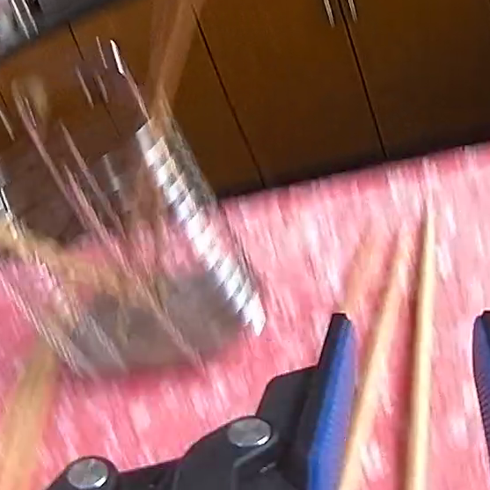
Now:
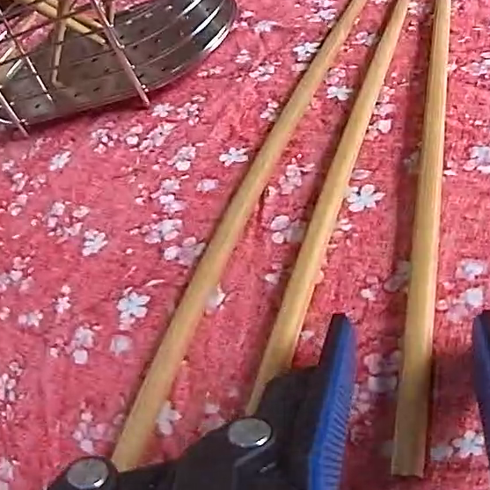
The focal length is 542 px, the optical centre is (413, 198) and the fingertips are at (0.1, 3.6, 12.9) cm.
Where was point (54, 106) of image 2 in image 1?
[126, 365]
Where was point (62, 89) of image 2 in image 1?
[129, 349]
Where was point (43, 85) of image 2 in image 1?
[109, 342]
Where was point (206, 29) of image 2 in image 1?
[238, 300]
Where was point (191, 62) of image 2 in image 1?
[231, 329]
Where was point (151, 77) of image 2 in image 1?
[202, 347]
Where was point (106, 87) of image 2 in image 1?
[166, 352]
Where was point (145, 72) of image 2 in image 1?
[196, 341]
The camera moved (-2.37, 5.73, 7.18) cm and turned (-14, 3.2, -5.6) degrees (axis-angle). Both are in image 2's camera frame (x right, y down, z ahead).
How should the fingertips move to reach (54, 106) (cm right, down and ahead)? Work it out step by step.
Same point in image 1: (126, 365)
Lens distortion: too large to triangulate
Depth ≈ 21.4 cm
Right of the camera ≈ -17.1 cm
Down from the camera ≈ -4.3 cm
From the fingertips = (right, down, depth) − fingertips = (-17.1, -4.3, 21.4) − (0.1, 3.6, 12.9) = (-17.2, -7.9, 8.5) cm
Would closing now pinch that exact spot? no
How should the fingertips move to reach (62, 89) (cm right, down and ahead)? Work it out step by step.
Same point in image 1: (129, 349)
Lens distortion: too large to triangulate
Depth ≈ 21.9 cm
Right of the camera ≈ -17.0 cm
Down from the camera ≈ -5.3 cm
From the fingertips = (right, down, depth) − fingertips = (-17.0, -5.3, 21.9) − (0.1, 3.6, 12.9) = (-17.1, -8.9, 9.0) cm
Would closing now pinch that exact spot? no
